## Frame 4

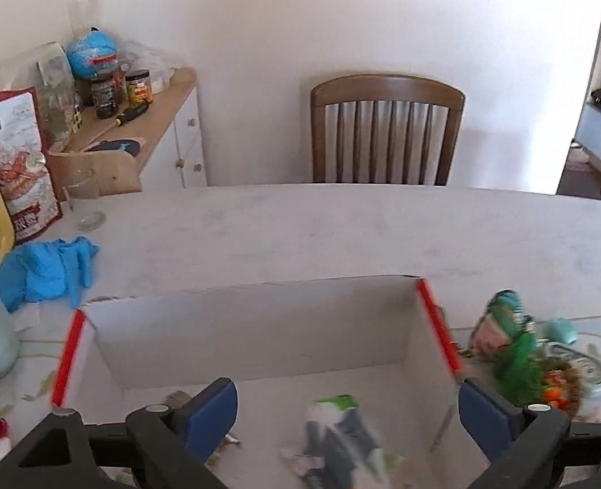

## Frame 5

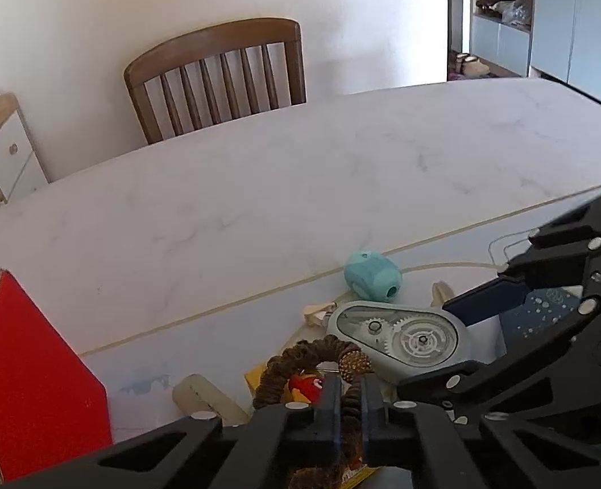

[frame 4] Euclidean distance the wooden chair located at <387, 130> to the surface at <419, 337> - 99.7 centimeters
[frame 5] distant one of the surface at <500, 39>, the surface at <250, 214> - the surface at <500, 39>
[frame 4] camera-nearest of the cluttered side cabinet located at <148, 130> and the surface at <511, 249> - the surface at <511, 249>
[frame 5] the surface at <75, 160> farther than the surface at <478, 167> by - 71.0 centimeters
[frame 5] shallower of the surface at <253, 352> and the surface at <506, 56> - the surface at <253, 352>
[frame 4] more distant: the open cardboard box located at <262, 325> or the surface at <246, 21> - the surface at <246, 21>
